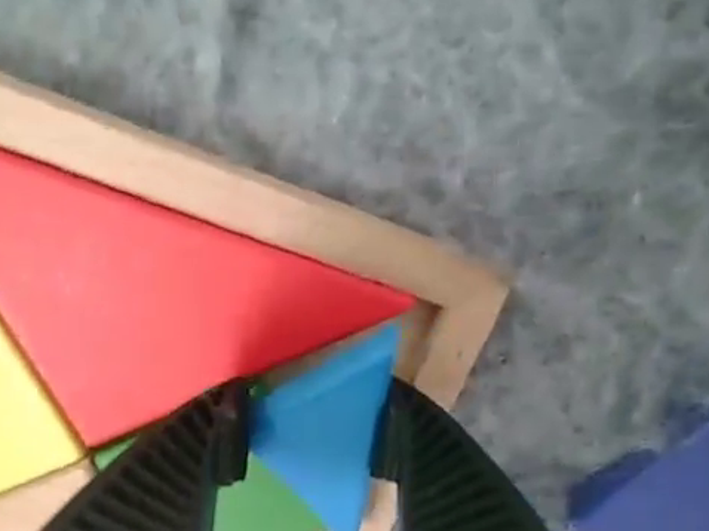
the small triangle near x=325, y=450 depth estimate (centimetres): 12.0
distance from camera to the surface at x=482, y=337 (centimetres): 12.5
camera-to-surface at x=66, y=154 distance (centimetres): 11.2
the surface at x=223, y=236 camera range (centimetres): 11.7
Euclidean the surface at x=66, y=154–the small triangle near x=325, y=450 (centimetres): 6.8
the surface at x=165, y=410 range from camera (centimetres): 12.5
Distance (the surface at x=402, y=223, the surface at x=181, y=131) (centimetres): 4.3
